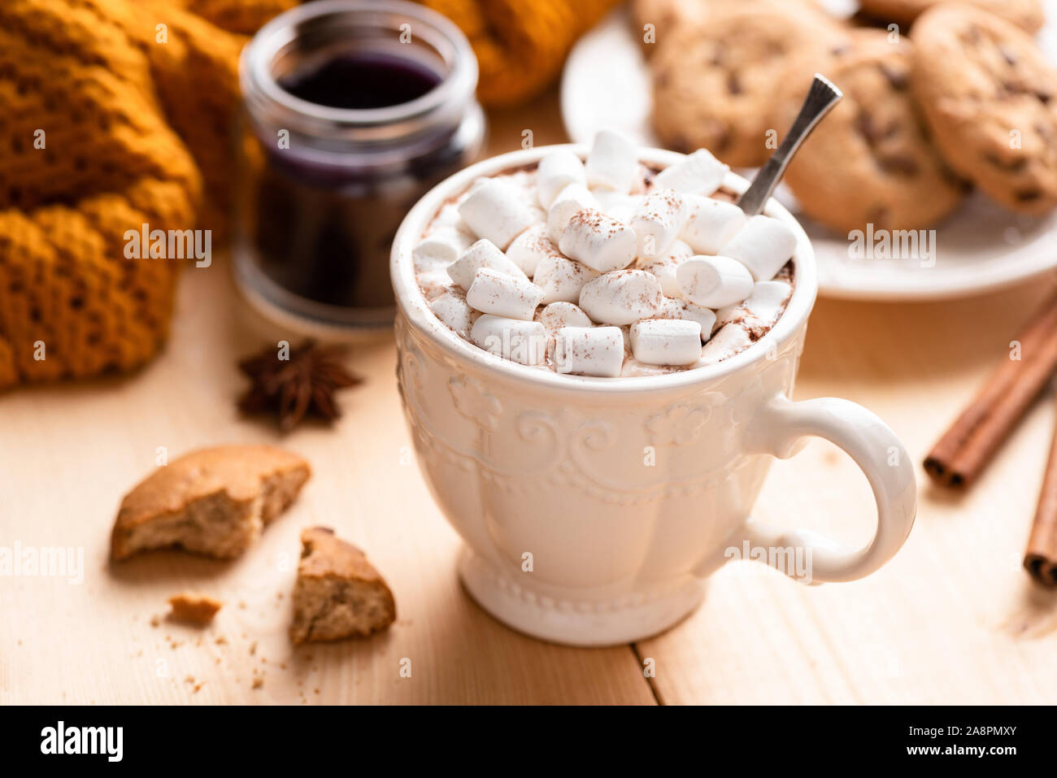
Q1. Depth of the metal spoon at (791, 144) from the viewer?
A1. 404 mm

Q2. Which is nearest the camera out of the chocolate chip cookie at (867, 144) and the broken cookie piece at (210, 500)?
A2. The broken cookie piece

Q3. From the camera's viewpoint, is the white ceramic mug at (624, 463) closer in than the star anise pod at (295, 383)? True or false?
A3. True

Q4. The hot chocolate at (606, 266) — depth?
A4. 372 mm

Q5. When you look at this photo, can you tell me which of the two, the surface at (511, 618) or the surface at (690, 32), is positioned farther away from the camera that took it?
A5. The surface at (690, 32)

